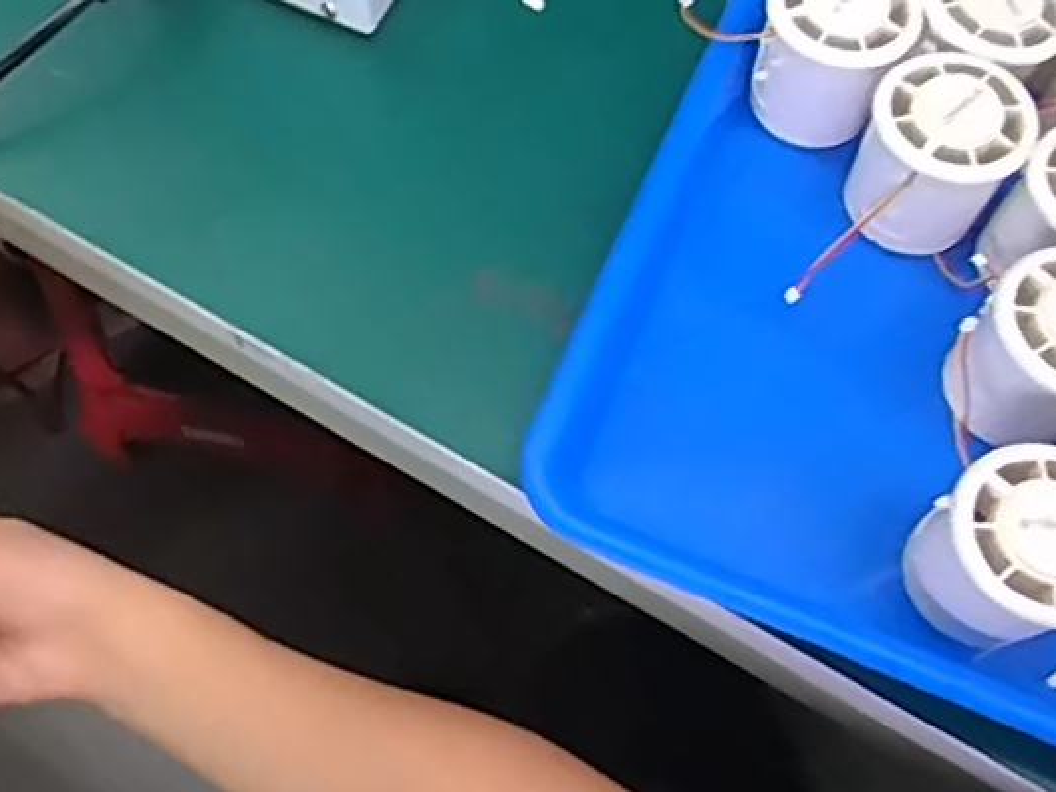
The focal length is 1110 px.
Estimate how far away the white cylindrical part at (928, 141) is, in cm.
42.2
